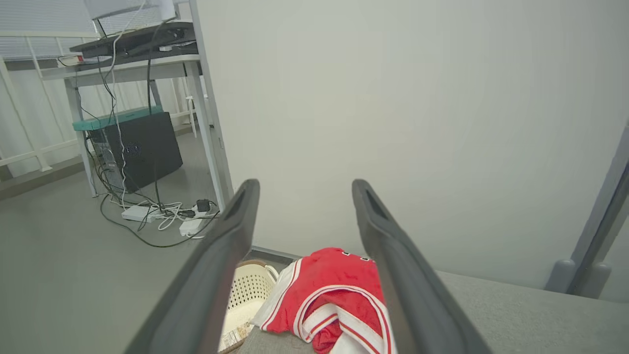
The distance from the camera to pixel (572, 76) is 43.2 cm.
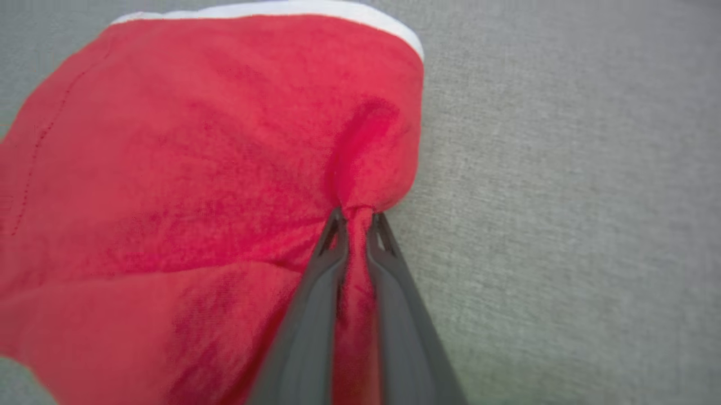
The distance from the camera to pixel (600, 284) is 10.0 cm.
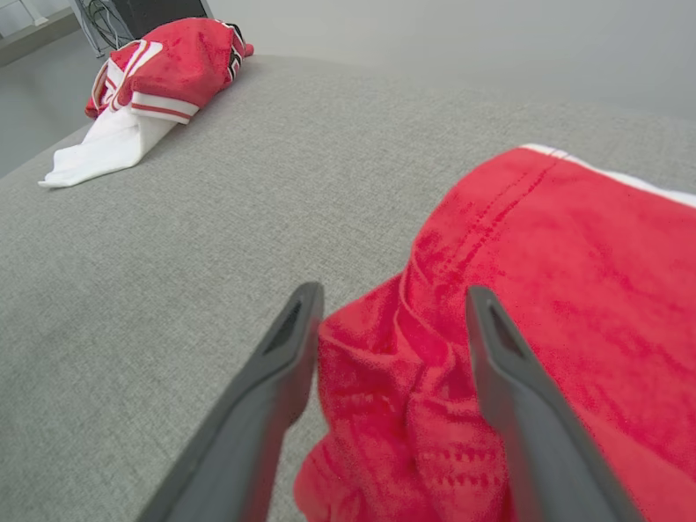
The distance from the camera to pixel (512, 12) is 53.2 cm.
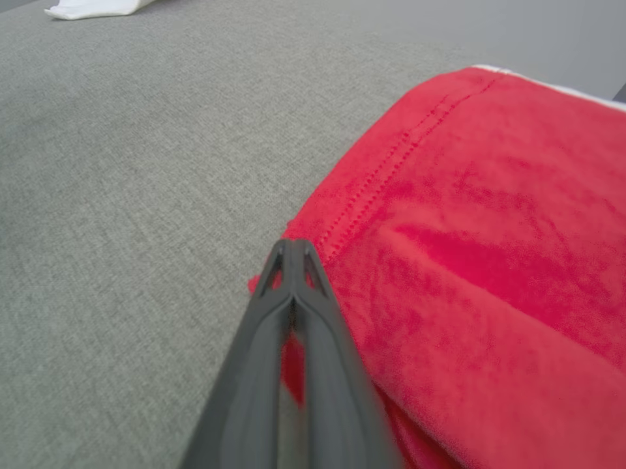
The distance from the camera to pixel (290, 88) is 19.9 cm.
